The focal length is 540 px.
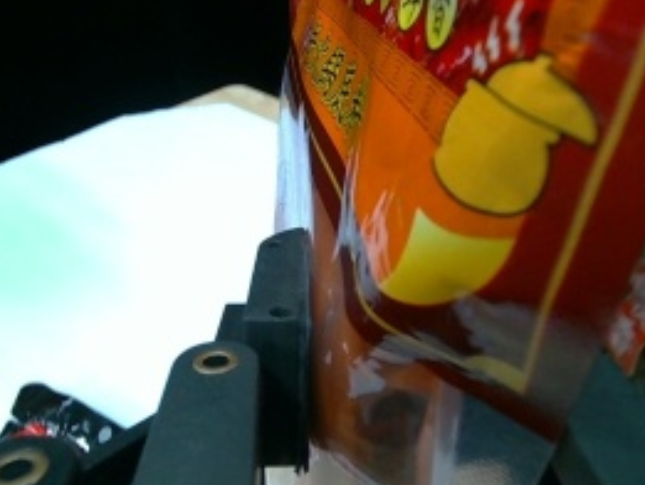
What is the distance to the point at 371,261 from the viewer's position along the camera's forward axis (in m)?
0.067

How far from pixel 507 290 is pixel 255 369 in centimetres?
3.7

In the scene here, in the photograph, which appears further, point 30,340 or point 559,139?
point 30,340

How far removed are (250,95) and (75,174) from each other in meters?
0.256

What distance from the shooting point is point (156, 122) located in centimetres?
62.2

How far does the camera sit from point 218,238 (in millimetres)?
447

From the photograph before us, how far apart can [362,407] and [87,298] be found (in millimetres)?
371

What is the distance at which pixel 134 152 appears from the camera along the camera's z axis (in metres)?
0.570

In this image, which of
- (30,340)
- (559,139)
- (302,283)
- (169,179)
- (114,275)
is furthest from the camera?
(169,179)

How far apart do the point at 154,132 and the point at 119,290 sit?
0.857 ft

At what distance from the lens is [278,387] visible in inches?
3.21

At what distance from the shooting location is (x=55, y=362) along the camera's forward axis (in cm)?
34.8

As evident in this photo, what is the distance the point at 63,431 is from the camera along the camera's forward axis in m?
0.291

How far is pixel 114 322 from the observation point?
37.5 cm

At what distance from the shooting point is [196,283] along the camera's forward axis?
1.330ft

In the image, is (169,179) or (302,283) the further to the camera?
(169,179)

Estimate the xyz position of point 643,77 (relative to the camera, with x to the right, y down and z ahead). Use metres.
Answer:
(0.022, -0.011, 0.036)

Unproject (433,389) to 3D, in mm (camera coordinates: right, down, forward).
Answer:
(13, 17, 62)

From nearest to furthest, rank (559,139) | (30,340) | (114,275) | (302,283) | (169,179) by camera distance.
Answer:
(559,139), (302,283), (30,340), (114,275), (169,179)

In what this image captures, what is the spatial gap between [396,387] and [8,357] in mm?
365

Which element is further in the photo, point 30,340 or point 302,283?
point 30,340

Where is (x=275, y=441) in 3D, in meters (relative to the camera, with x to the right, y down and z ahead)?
(-0.007, 0.031, 0.083)

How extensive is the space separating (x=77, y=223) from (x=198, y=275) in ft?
0.455
